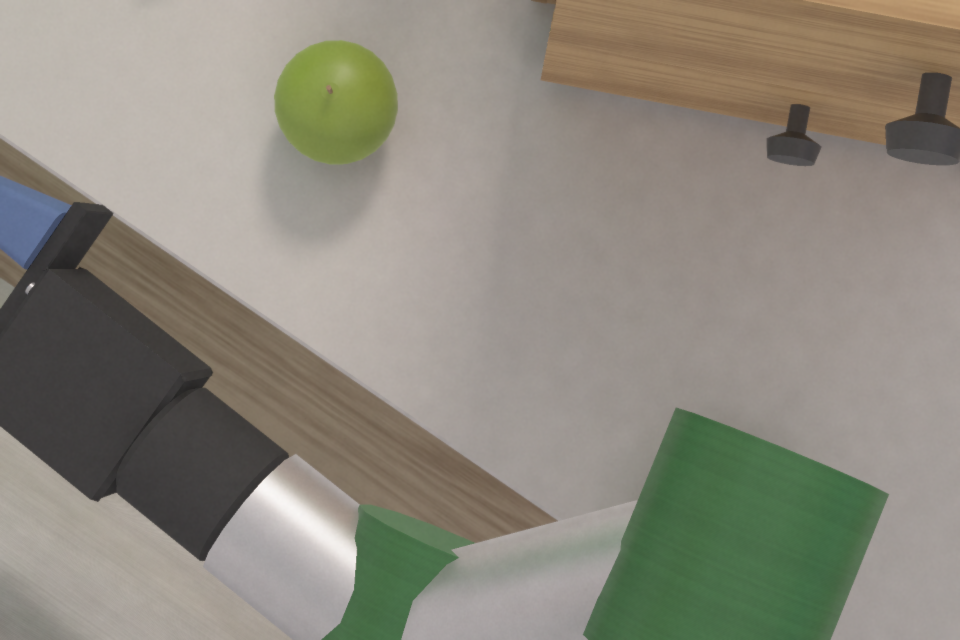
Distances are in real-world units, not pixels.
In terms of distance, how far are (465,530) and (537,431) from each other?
694 mm

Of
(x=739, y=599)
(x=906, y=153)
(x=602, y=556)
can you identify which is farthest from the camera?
(x=906, y=153)

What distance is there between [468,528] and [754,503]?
1.100m

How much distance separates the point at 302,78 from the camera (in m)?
0.762

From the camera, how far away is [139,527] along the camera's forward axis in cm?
88.7

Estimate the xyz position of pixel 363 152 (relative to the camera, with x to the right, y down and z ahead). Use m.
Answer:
(-0.061, -0.088, 0.779)

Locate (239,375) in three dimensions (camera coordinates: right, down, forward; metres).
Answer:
(-0.241, 0.056, 1.494)

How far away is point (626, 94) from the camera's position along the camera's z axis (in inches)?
31.52

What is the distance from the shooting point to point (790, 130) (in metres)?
0.746

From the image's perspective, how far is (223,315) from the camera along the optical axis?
1496mm

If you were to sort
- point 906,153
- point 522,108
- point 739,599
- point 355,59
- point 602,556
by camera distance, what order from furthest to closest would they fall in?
point 522,108
point 355,59
point 906,153
point 602,556
point 739,599

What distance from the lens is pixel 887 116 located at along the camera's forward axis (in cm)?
73.6

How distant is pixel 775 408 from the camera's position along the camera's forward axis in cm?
81.1

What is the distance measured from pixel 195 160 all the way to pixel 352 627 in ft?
1.305

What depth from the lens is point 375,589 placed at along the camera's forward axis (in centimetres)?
48.5

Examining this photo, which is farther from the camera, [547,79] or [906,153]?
[547,79]

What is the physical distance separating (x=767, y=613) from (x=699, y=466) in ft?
0.142

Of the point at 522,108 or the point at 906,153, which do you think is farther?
the point at 522,108

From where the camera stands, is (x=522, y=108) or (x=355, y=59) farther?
(x=522, y=108)

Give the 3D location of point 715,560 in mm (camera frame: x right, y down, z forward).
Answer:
(64, 65, 403)

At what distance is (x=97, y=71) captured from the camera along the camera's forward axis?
819 mm

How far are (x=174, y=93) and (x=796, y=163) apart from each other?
0.338 metres

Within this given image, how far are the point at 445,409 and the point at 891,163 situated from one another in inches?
10.99
